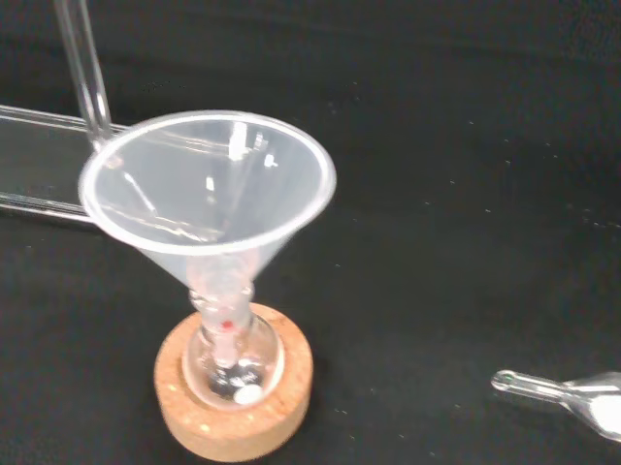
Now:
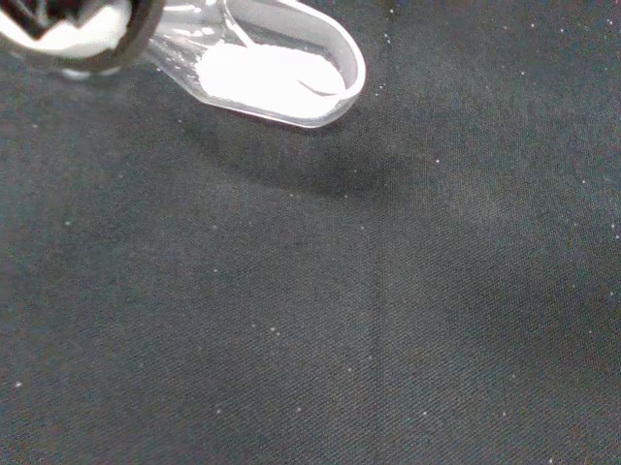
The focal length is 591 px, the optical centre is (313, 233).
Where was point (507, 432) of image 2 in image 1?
out of view
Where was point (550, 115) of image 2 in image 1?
out of view
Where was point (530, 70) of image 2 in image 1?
out of view
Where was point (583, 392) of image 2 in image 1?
out of view
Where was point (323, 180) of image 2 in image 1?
out of view
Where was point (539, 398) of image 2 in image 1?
out of view
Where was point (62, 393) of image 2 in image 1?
out of view
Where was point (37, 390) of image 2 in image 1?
out of view
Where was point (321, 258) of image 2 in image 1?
out of view
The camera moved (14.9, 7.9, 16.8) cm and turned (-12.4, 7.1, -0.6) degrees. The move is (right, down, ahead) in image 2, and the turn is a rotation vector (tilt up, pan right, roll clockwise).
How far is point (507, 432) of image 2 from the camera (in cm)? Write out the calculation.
In image 1: out of view, so can't triangulate
Estimated depth ~ 14.6 cm
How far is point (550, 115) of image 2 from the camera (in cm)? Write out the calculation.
In image 1: out of view, so can't triangulate
Estimated depth ~ 20.7 cm
